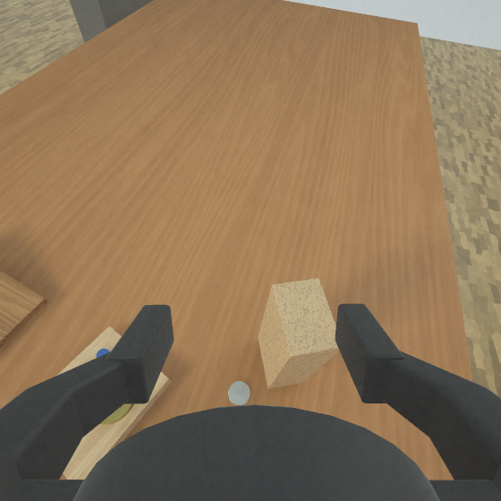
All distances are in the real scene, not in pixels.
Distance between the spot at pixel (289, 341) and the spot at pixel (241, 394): 0.147 m
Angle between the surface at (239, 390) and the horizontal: 0 deg
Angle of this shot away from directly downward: 35 deg
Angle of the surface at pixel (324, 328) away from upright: 90 deg
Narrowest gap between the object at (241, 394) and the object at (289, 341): 0.021 m
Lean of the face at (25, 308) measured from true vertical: 77 deg
